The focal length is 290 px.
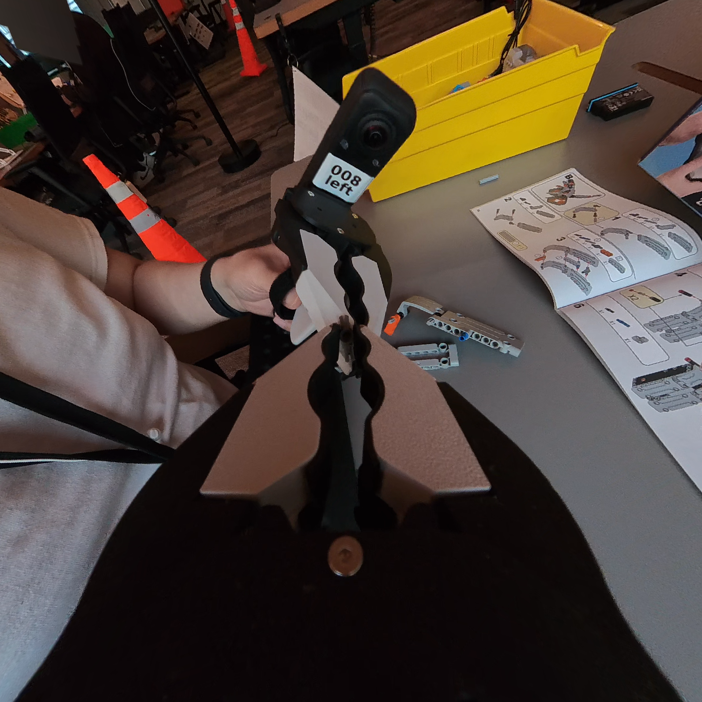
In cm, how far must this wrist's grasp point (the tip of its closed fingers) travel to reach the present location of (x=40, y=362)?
22.8

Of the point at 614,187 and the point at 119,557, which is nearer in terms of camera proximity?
the point at 119,557

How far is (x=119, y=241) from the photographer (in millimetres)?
2300

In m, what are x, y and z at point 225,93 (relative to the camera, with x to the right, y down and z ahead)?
(-1.658, -3.406, 3.900)

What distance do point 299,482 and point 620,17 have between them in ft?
11.133

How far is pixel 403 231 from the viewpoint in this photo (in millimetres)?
388

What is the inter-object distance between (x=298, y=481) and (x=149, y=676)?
1.37 inches

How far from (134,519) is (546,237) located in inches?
14.72

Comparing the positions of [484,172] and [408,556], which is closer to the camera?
[408,556]

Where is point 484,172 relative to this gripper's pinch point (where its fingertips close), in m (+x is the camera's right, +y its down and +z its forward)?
(0.183, -0.231, 0.249)

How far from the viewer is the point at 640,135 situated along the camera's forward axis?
34.9cm

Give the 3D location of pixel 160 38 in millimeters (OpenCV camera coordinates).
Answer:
(-2405, -3936, 3715)

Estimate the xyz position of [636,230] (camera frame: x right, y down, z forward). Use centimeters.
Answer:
(25.9, -10.9, 26.7)

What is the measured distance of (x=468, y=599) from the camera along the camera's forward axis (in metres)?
0.045

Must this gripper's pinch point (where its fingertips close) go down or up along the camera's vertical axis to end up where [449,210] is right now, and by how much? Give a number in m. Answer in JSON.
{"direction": "up", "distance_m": 0.169}

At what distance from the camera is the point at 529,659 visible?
0.040 meters

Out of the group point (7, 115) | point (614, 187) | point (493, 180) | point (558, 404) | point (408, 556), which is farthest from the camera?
point (7, 115)

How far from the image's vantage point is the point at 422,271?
34.2 cm

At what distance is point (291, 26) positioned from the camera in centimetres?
116.9

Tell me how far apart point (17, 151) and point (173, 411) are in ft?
9.582

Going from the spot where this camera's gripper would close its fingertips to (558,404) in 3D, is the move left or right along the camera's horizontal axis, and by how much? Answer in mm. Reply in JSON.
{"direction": "right", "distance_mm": 163}

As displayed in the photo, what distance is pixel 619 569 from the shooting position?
0.570 ft

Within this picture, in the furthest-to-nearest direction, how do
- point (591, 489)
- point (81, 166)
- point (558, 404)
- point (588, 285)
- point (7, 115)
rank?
point (7, 115) → point (81, 166) → point (588, 285) → point (558, 404) → point (591, 489)

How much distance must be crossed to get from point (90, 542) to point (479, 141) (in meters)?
0.554

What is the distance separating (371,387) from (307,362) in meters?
0.024

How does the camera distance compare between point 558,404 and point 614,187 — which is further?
point 614,187

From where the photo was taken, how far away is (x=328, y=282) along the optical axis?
0.170m
